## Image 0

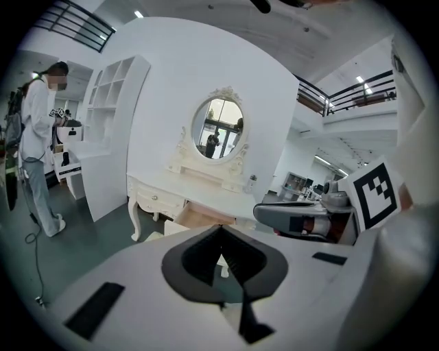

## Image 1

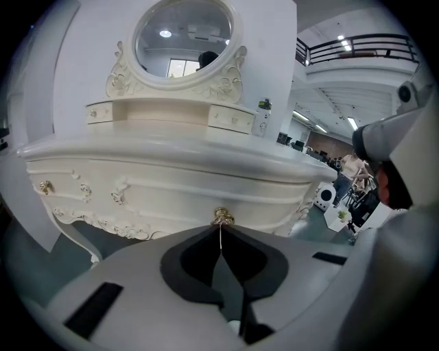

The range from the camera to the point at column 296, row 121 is 376cm.
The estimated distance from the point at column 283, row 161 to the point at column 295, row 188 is 6cm.
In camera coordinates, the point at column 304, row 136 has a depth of 414cm.
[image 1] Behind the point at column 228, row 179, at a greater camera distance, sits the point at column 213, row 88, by 25cm.
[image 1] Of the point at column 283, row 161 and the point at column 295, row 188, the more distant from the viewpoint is the point at column 295, row 188.
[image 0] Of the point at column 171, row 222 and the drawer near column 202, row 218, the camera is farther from the drawer near column 202, row 218.
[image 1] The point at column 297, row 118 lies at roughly 368cm from the camera.
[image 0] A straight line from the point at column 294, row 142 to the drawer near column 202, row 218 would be 439cm long.
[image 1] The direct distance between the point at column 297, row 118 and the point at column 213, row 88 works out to 533cm.
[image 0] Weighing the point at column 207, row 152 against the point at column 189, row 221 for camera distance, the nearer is the point at column 189, row 221.
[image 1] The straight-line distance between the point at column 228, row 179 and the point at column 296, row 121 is 560cm.
